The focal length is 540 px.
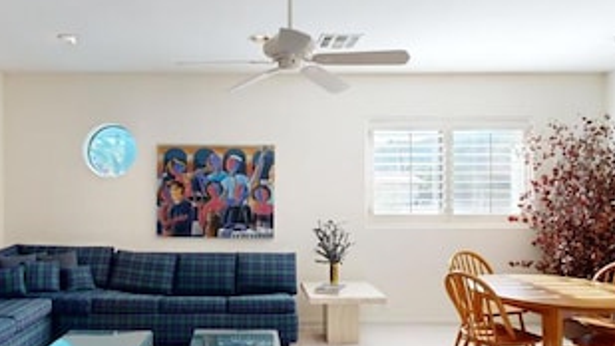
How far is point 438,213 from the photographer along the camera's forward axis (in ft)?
19.3

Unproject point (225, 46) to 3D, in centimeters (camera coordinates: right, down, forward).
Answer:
(-69, -103, 444)

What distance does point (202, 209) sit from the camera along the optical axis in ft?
18.0

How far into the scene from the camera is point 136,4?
342 centimetres

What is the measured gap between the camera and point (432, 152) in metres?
5.92

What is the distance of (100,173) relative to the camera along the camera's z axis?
5443mm

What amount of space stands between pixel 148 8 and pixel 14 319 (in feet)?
7.88

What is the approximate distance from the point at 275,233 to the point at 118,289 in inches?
65.4

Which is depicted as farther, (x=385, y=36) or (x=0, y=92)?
(x=0, y=92)

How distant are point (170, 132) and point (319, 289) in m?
2.19

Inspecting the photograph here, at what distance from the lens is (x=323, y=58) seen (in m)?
3.33

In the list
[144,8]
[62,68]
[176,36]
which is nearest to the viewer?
[144,8]

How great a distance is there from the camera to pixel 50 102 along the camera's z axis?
212 inches

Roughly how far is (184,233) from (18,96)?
2.24 m

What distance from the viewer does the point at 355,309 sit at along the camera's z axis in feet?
16.3

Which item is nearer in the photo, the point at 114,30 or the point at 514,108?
the point at 114,30

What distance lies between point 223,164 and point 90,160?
1.40 m

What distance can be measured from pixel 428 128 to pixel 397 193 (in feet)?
2.50

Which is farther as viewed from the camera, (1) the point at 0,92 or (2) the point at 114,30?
(1) the point at 0,92

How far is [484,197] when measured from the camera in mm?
5933

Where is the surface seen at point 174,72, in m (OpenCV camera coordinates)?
(-1.38, -1.02, 5.44)

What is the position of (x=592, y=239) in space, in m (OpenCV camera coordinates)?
(2.47, 0.60, 5.10)

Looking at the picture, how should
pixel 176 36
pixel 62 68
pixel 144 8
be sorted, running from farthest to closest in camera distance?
pixel 62 68 > pixel 176 36 > pixel 144 8
